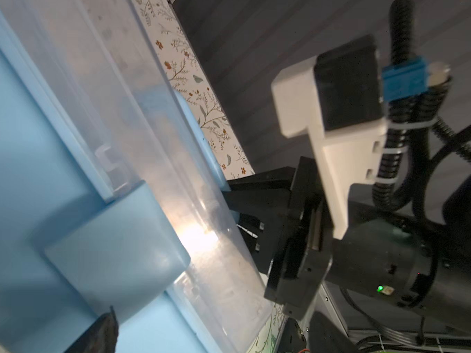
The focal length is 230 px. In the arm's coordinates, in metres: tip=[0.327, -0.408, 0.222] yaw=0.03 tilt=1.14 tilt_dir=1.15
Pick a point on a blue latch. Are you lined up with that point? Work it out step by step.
Blue latch: at (116, 259)
Going straight down, the gripper lands at: (152, 328)
Error right in the image ≈ -0.032 m
Error up in the image ≈ 0.025 m
Image right, in the arm's axes = (cos(yaw), sin(yaw)) = (cos(0.03), sin(0.03)) = (1.000, 0.030)
Image up, in the arm's axes = (-sin(yaw), cos(yaw)) = (-0.030, 1.000)
Move = error right · image right + error up · image up = -0.032 · (1.000, 0.030) + 0.025 · (-0.030, 1.000) = (-0.033, 0.024) m
Target = tip + move = (0.327, -0.408) + (-0.033, 0.024) = (0.294, -0.384) m
Length of the move = √((-0.033)² + 0.024²) = 0.041 m
Lined up (within 0.02 m)? 0.041 ≥ 0.02, so no
